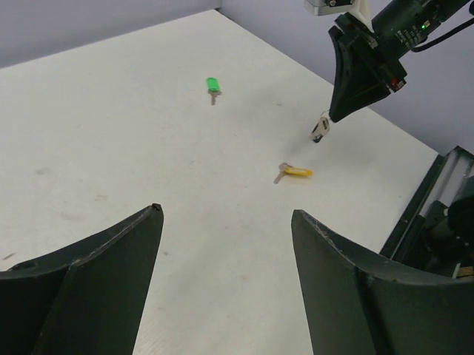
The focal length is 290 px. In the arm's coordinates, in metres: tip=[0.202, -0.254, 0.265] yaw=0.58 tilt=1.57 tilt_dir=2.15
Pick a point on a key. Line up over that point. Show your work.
Key: at (321, 129)
Where the gripper would land: (193, 326)
Gap right in the picture: about 0.154 m
Gap up in the picture: about 0.251 m
Picture right, in the arm's axes = (cos(yaw), sin(yaw)) = (cos(0.58), sin(0.58)) = (0.836, 0.548)
Picture up, in the arm's axes = (-sin(yaw), cos(yaw)) = (-0.548, 0.836)
Move = gap right * picture right + gap up * picture up = 0.154 * (0.836, 0.548) + 0.251 * (-0.548, 0.836) = (-0.009, 0.294) m
New position = tip + move = (0.202, -0.254) + (-0.009, 0.294) = (0.193, 0.040) m
Length of the move = sqrt((-0.009)^2 + 0.294^2) = 0.294 m
Lined up to begin with (within 0.02 m)? 0.294 >= 0.02, so no
